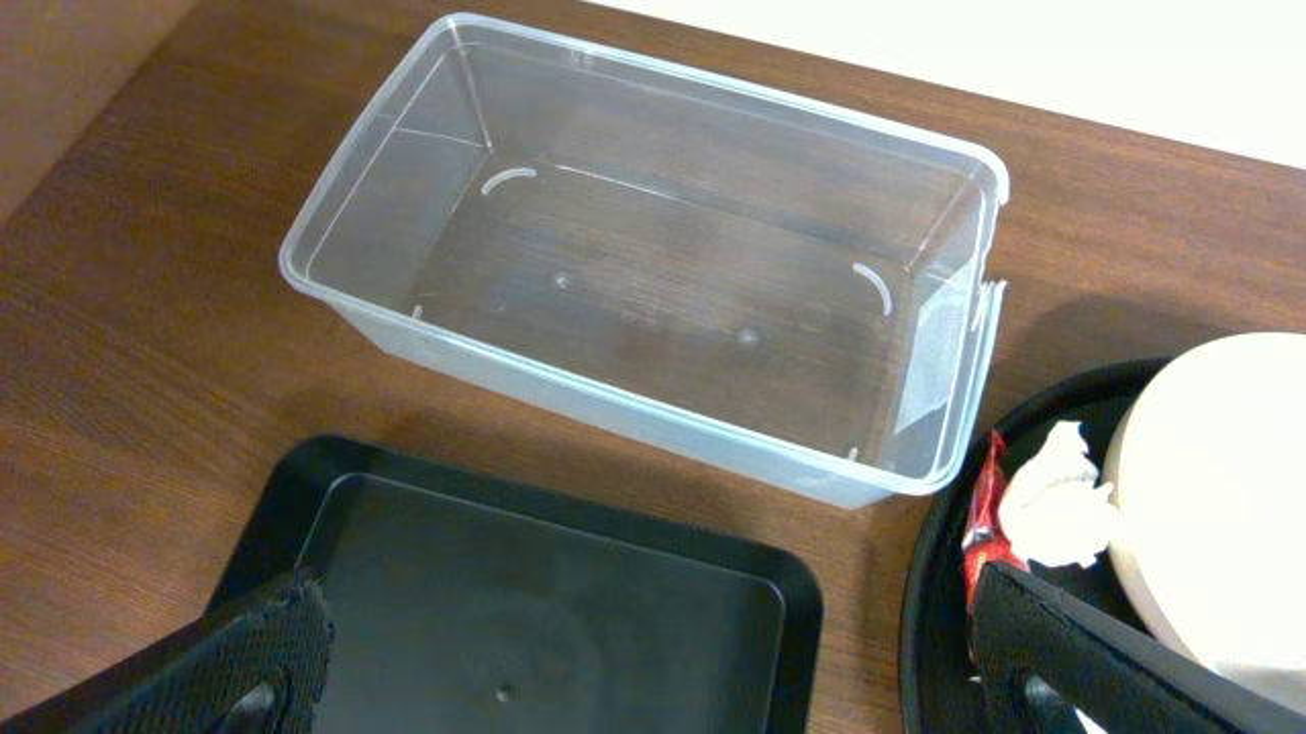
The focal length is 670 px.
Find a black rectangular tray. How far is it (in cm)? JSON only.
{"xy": [545, 612], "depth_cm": 33.0}
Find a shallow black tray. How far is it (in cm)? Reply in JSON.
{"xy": [1094, 396], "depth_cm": 36.4}
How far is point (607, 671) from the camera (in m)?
0.319
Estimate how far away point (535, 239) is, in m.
0.422
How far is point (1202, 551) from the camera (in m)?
0.343
